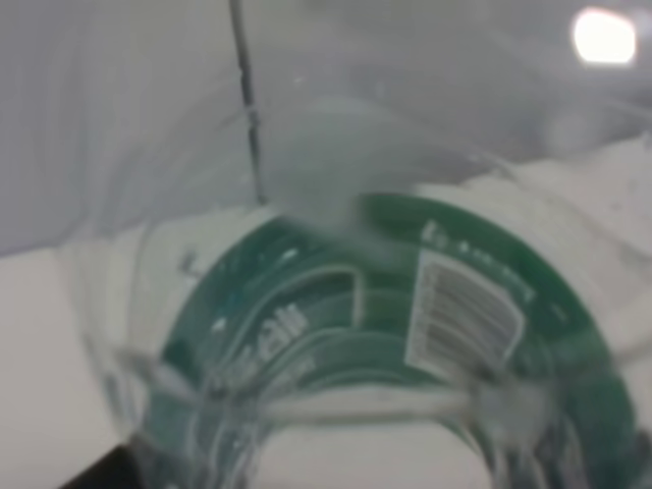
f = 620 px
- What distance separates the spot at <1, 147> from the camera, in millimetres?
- 271mm
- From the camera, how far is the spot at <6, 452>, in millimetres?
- 171mm
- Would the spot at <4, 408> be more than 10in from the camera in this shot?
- No
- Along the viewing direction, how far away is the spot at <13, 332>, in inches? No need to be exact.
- 9in
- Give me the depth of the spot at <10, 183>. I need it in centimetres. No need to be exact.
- 28cm
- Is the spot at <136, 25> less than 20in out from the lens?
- Yes
